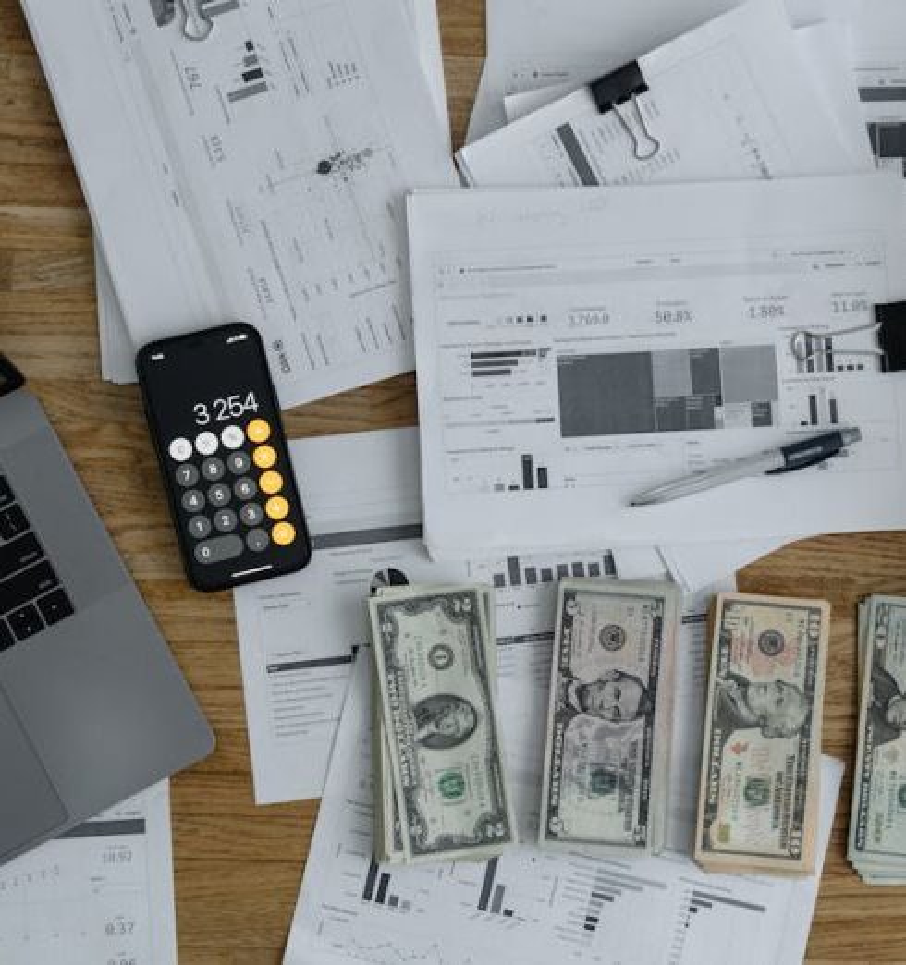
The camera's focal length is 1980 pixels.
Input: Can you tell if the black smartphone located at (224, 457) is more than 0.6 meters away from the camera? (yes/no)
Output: yes
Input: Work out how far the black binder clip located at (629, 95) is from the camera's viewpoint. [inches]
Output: 45.0 inches
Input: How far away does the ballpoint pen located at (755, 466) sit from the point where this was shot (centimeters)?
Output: 113.5 centimeters
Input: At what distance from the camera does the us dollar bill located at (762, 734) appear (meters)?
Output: 1.140 meters
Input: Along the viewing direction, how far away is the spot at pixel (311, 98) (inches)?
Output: 44.9 inches
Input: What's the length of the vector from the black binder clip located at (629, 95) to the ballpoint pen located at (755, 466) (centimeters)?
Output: 22.7 centimeters
